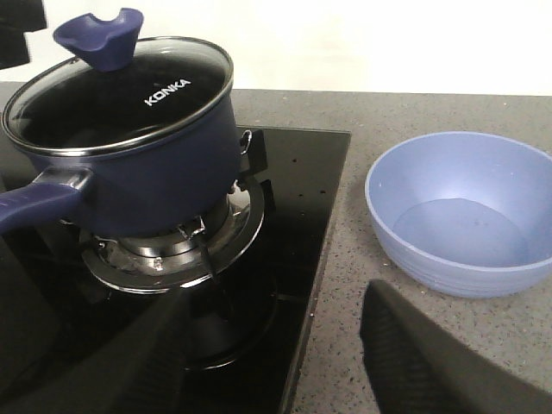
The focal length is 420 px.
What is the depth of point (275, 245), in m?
0.38
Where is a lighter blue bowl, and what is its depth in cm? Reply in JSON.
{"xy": [459, 200], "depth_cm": 37.4}
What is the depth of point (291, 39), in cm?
55.1
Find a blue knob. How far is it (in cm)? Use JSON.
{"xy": [104, 43], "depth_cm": 28.2}
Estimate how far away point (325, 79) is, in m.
0.58
